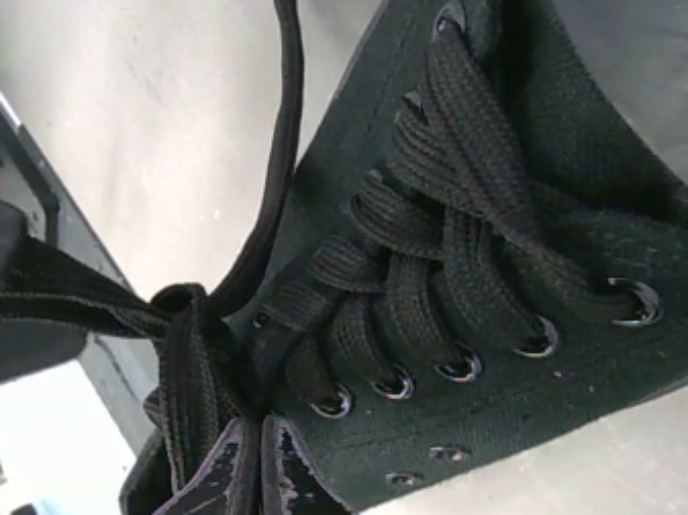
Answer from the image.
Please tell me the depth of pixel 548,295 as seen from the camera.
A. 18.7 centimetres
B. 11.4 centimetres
B
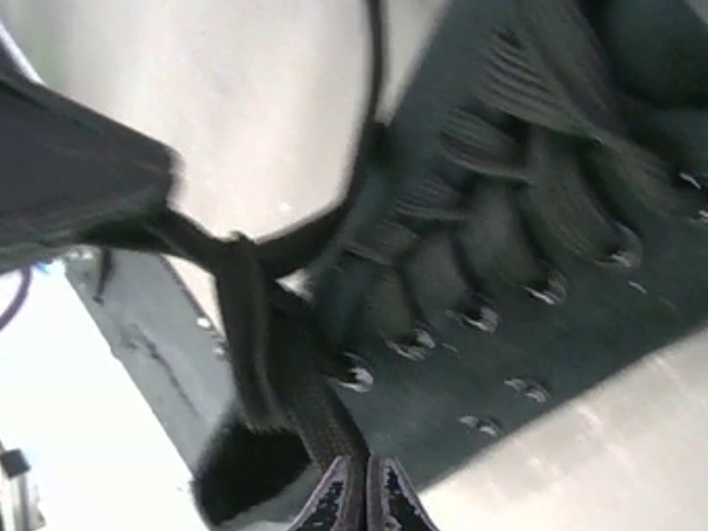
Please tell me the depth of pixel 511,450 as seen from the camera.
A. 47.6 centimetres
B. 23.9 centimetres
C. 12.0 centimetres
B
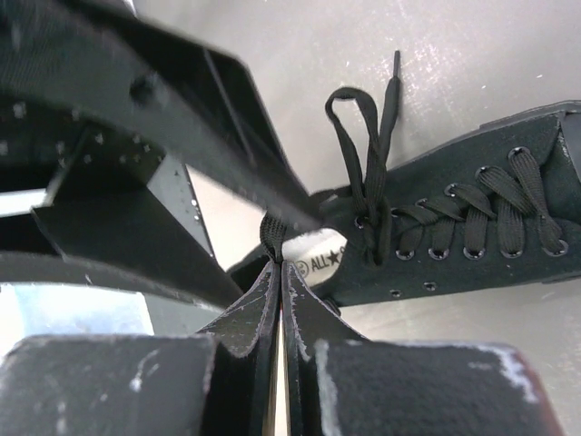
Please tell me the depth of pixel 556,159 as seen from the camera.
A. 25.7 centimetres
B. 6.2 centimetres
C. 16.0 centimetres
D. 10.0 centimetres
C
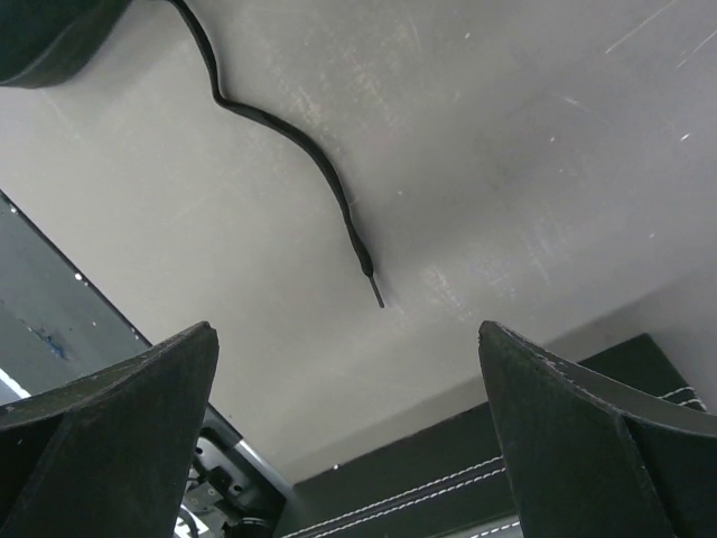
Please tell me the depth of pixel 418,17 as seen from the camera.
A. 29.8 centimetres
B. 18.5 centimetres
B
